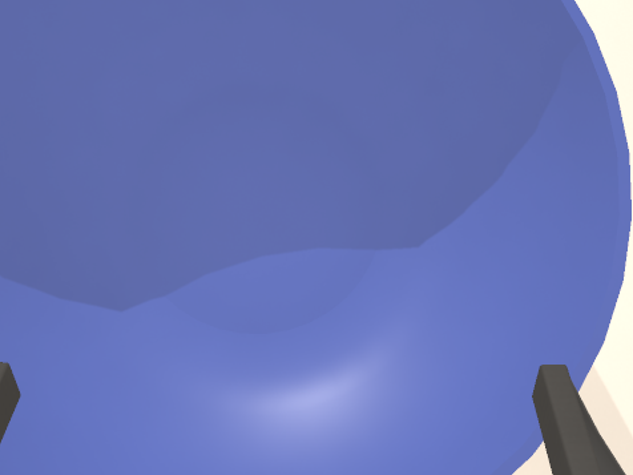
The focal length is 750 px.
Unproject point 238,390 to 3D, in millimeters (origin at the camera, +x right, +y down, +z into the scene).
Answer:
(-20, 40, 197)

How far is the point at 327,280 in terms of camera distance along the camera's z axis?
0.207 metres

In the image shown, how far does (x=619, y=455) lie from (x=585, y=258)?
2.84 inches

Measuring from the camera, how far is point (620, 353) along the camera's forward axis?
21.5 cm

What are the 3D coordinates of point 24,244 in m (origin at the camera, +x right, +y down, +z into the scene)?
(-0.073, 0.002, 0.191)

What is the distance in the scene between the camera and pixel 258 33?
0.211 meters

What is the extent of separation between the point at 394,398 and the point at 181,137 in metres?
0.092

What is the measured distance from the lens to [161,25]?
0.672ft

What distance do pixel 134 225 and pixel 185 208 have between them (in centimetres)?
1.4

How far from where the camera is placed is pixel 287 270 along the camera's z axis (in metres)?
0.206

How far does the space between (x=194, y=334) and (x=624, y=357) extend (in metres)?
0.123

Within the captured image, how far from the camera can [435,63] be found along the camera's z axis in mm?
204

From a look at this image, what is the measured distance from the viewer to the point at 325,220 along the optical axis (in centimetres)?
20.9

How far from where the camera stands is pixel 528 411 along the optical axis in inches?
6.48
